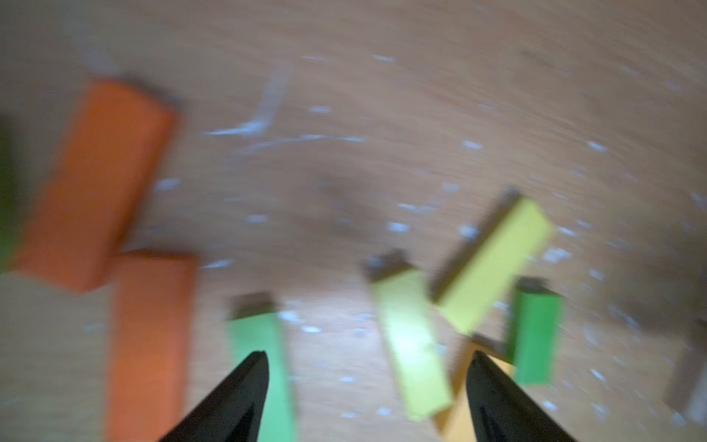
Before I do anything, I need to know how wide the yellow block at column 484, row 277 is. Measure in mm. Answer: 33 mm
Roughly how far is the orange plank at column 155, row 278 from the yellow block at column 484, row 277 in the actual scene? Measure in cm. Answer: 18.0 cm
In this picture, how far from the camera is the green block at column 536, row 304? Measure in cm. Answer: 16.6 cm
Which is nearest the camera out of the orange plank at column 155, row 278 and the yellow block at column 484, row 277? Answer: the orange plank
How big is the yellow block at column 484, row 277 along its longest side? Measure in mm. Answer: 89 mm
